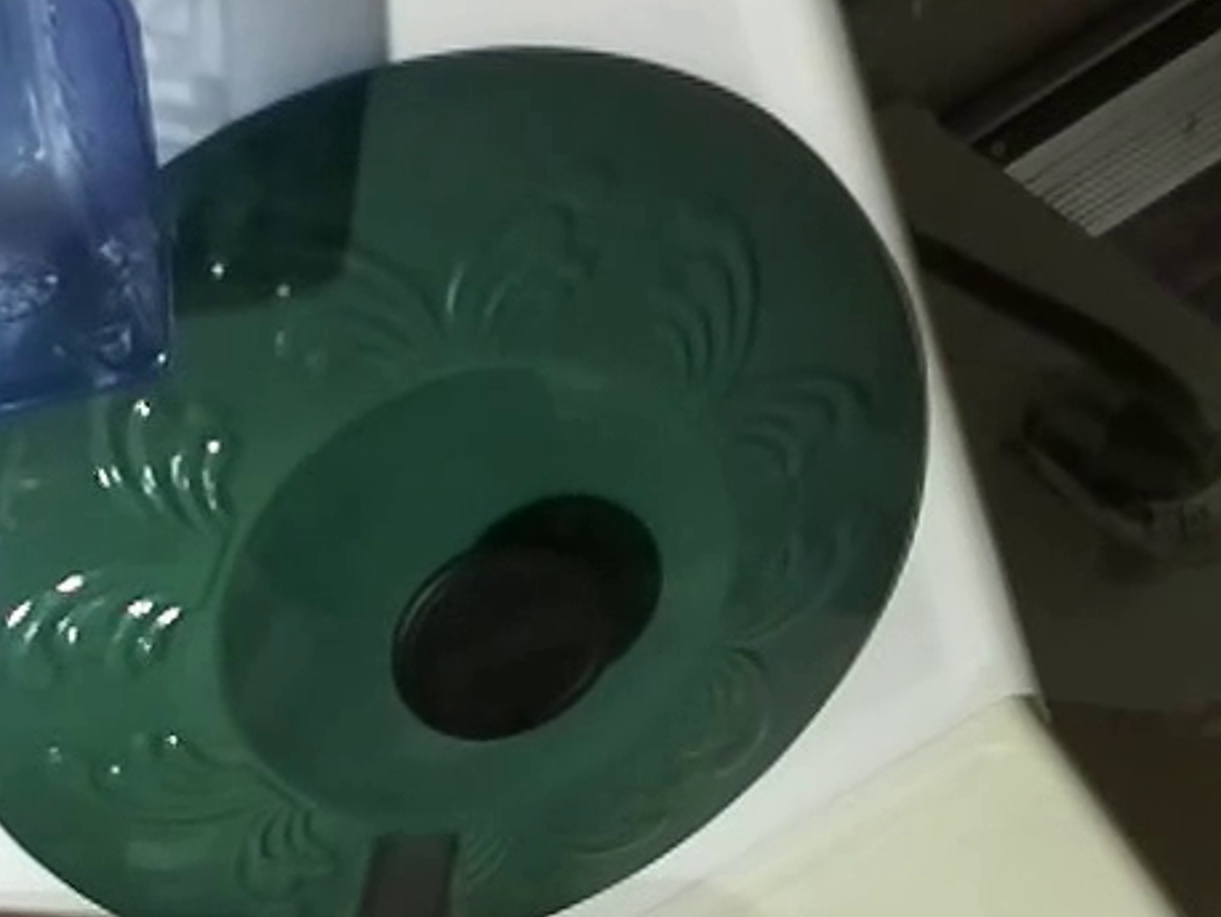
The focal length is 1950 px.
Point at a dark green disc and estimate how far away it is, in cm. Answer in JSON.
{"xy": [433, 574], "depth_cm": 45.0}
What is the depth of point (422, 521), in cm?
43.9
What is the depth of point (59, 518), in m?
0.411
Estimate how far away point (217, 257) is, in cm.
39.1
